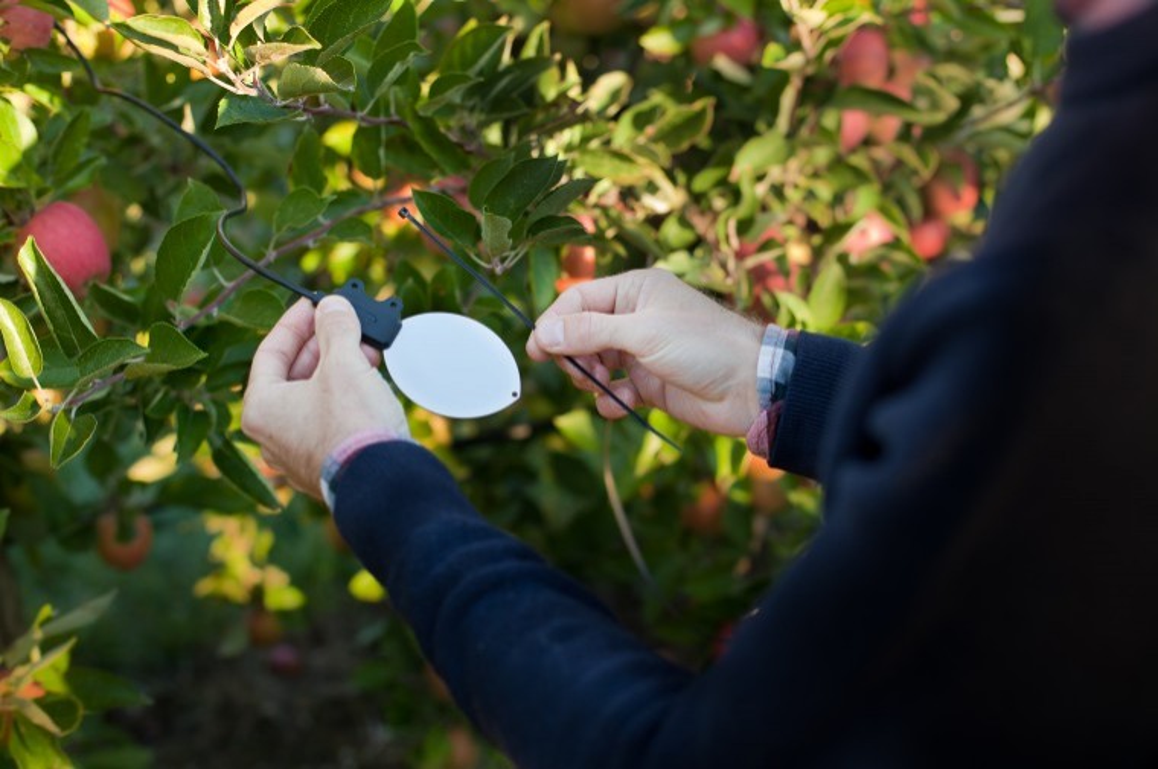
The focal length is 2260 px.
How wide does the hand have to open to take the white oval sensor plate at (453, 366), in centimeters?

5.9

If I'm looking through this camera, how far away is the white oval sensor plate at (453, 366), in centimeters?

134.0

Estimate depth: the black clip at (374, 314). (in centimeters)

130.8

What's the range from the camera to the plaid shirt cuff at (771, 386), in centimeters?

134.0

